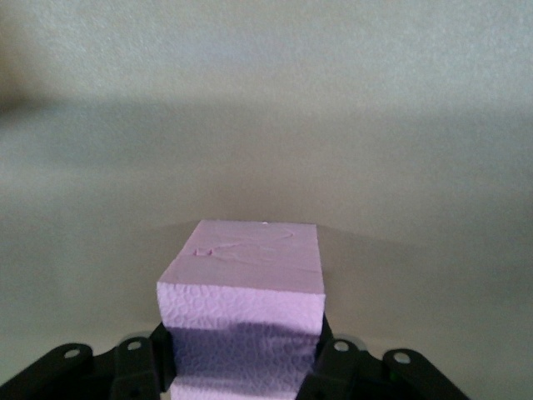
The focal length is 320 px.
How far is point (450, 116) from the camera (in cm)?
14.6
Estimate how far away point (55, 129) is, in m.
0.161
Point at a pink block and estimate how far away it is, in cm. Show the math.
Location: (241, 296)
Edge pixels: (160, 310), (323, 310)
Apparent size = 323 - 160 = 163 px
Physical size ≈ 5.9 cm
Distance from the camera = focal length · physical size / apparent size = 320 · 5.9 / 163 = 11.6 cm
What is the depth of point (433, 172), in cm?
15.5
